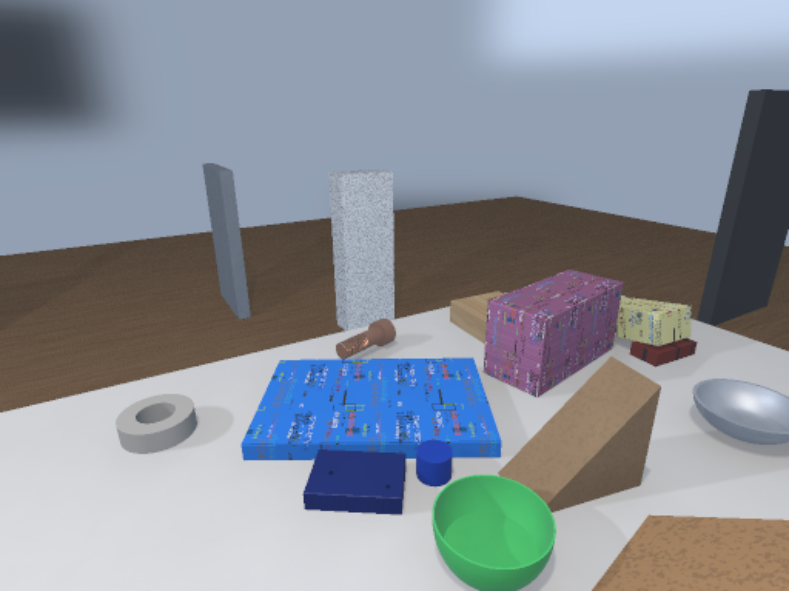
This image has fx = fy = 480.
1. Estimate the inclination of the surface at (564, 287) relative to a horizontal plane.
Roughly 0°
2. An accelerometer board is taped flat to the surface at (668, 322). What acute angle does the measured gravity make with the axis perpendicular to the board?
Roughly 78°
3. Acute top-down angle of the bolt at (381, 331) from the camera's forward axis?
Roughly 42°
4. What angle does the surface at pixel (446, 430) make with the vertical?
Roughly 90°
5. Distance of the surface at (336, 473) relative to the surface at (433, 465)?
Roughly 7 cm
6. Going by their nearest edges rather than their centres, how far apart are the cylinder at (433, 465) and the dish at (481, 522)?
Roughly 3 cm
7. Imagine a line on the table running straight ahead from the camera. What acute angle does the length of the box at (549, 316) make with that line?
Roughly 49°
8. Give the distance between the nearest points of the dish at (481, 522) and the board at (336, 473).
Roughly 3 cm
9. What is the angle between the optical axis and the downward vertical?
Roughly 70°
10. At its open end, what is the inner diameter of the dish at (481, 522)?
Roughly 7 cm
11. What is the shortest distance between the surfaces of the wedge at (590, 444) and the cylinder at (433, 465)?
Roughly 4 cm
